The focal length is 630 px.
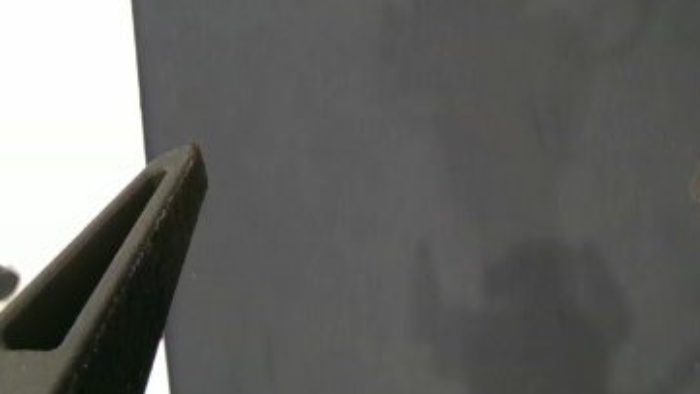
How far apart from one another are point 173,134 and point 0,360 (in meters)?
0.411

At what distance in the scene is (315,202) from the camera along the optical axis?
0.441 m

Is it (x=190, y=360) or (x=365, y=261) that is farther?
(x=190, y=360)

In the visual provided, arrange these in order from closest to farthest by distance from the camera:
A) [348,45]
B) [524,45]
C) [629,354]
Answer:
1. [629,354]
2. [524,45]
3. [348,45]

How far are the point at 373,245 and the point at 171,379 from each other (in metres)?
0.179

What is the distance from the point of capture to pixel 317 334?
0.437 meters

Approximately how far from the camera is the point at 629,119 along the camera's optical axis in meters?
0.385

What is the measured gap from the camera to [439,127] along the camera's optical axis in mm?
419

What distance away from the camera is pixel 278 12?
0.454 metres

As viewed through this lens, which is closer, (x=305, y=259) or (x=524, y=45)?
(x=524, y=45)

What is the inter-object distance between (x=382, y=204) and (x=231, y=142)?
0.395 feet

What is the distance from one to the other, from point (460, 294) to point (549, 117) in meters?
0.129

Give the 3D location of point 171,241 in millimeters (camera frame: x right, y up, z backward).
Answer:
(-30, -7, -108)

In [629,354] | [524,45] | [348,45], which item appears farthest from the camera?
[348,45]

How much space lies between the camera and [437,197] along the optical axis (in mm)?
418

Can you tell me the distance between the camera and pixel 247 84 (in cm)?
45.9

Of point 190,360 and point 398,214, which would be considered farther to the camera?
point 190,360

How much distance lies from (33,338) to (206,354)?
0.391 m

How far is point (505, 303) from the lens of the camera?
403 millimetres

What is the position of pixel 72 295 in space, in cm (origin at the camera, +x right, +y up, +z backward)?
(-3.8, -1.4, -9.1)

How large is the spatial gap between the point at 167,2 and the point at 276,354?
0.271 metres

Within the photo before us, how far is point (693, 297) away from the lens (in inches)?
14.60

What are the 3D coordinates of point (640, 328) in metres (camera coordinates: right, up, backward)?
(0.181, -0.082, -0.379)
